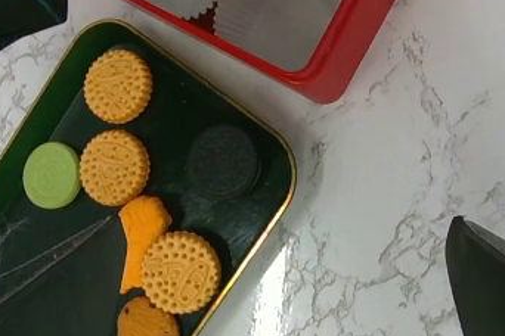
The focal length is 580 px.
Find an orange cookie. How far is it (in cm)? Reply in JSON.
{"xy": [112, 167], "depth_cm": 36.2}
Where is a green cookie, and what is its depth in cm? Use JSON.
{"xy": [50, 168], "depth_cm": 38.1}
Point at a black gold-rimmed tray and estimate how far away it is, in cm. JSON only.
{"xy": [2, 226], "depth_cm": 39.8}
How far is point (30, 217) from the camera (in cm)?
39.2
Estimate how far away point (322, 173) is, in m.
0.336
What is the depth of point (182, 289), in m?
0.334
